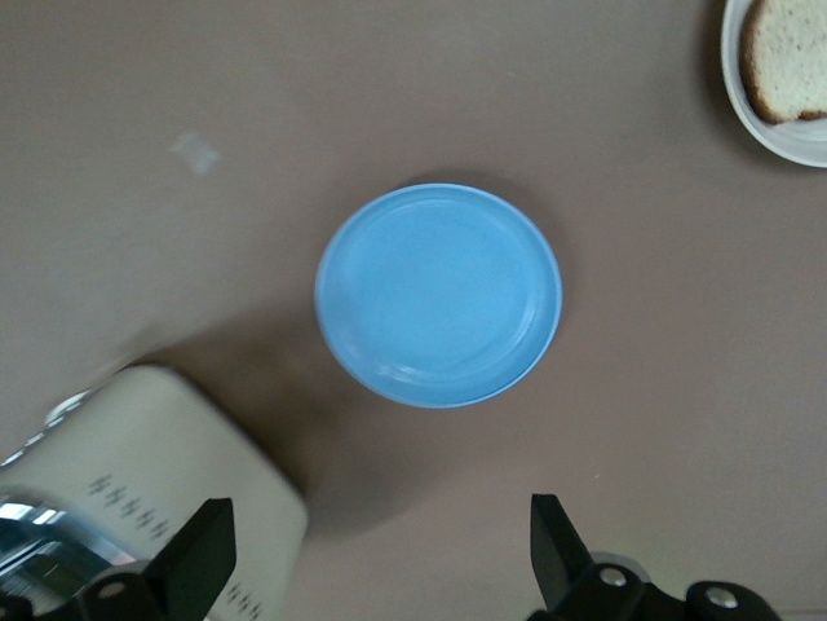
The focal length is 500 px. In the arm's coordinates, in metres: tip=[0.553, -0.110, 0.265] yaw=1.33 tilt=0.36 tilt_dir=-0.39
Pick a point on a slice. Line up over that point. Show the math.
Slice: at (785, 31)
Going straight down, the gripper lands at: (421, 249)
Gap right in the picture ≈ 0.246 m
Gap up in the picture ≈ 0.149 m
Picture right, in the arm's axes = (cos(yaw), sin(yaw)) = (cos(1.33), sin(1.33)) = (0.238, 0.971)
Picture up, in the arm's axes = (-sin(yaw), cos(yaw)) = (-0.971, 0.238)
Move = gap right × picture right + gap up × picture up = 0.246 × (0.238, 0.971) + 0.149 × (-0.971, 0.238) = (-0.086, 0.274) m
Target = tip + move = (0.553, -0.110) + (-0.086, 0.274) = (0.467, 0.164) m
Distance to move = √((-0.086)² + 0.274²) = 0.287 m
Lined up before moving (within 0.02 m)? 0.287 ≥ 0.02, so no
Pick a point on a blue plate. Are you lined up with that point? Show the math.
Blue plate: at (441, 290)
Going straight down, the gripper lands at: (421, 249)
Gap right in the picture ≈ 0.016 m
Gap up in the picture ≈ -0.036 m
Picture right, in the arm's axes = (cos(yaw), sin(yaw)) = (cos(1.33), sin(1.33)) = (0.238, 0.971)
Picture up, in the arm's axes = (-sin(yaw), cos(yaw)) = (-0.971, 0.238)
Move = gap right × picture right + gap up × picture up = 0.016 × (0.238, 0.971) + (-0.036) × (-0.971, 0.238) = (0.039, 0.007) m
Target = tip + move = (0.553, -0.110) + (0.039, 0.007) = (0.592, -0.103) m
Distance to move = √(0.039² + 0.007²) = 0.040 m
Lined up (within 0.02 m)? 0.040 ≥ 0.02, so no
